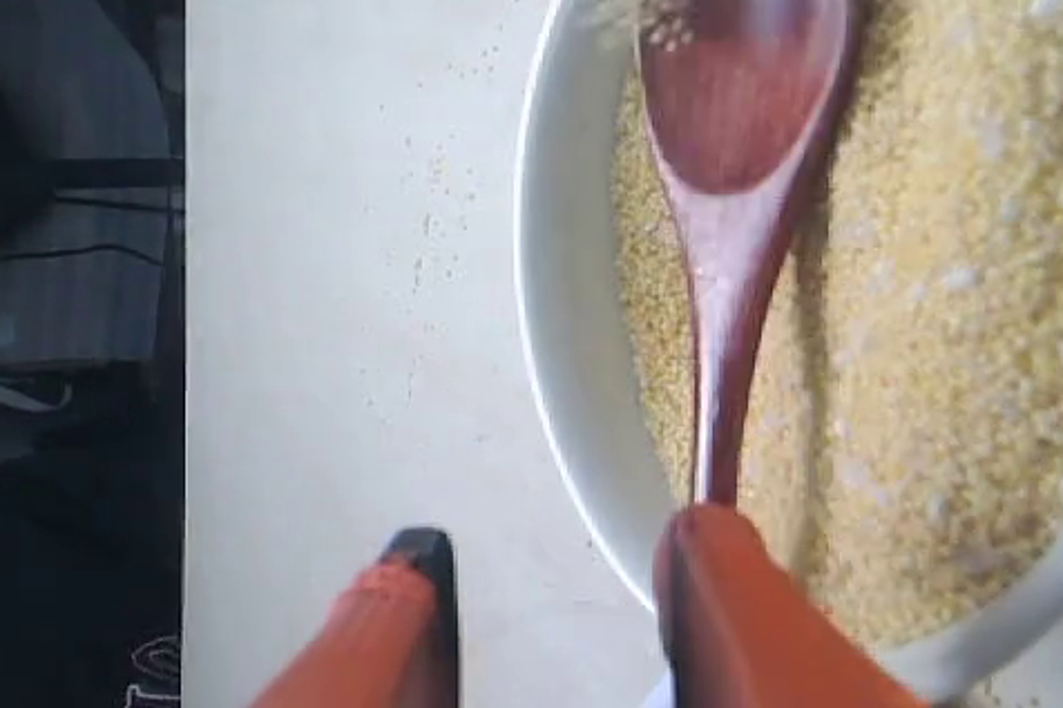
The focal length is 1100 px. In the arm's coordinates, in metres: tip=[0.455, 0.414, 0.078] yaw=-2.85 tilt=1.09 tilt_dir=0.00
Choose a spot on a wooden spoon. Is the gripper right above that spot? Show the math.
Wooden spoon: pixel (742, 81)
Going straight down, the gripper lands at: (855, 563)
Error right in the picture: about -0.028 m
Error up in the picture: about 0.063 m
Picture right, in the arm's axes = (cos(yaw), sin(yaw)) = (cos(-2.85), sin(-2.85)) = (-0.958, -0.287)
Picture up, in the arm's axes = (-sin(yaw), cos(yaw)) = (0.287, -0.958)
Move = error right * picture right + error up * picture up = -0.028 * (-0.958, -0.287) + 0.063 * (0.287, -0.958) = (0.045, -0.052) m
New position = tip + move = (0.455, 0.414) + (0.045, -0.052) = (0.500, 0.362) m
Distance to move = sqrt(0.045^2 + (-0.052)^2) = 0.069 m
Lined up (within 0.02 m)? 0.069 >= 0.02, so no
